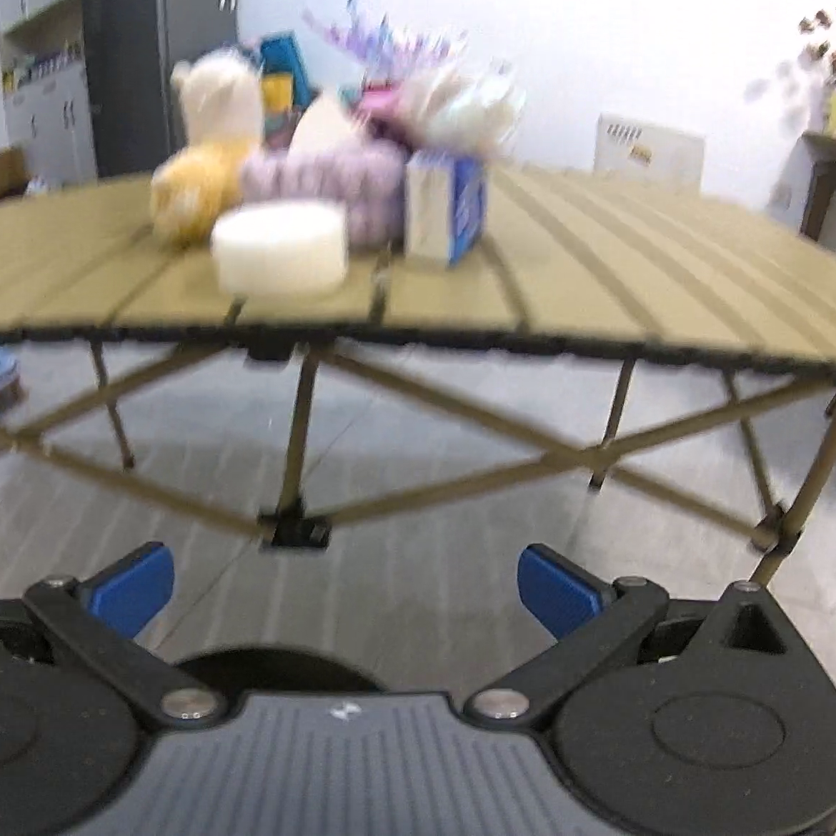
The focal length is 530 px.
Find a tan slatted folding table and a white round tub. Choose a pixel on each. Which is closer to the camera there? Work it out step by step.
Tan slatted folding table: at (632, 265), depth ≈ 27.8 cm
White round tub: at (280, 249), depth ≈ 21.7 cm
Depths: 21.7 < 27.8
Answer: white round tub
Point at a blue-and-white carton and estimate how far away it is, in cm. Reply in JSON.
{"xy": [448, 204], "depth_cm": 24.0}
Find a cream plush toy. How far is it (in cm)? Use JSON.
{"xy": [221, 97], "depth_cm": 28.7}
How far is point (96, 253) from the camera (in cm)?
32.5
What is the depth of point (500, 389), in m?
1.120
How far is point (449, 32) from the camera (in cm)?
170.7
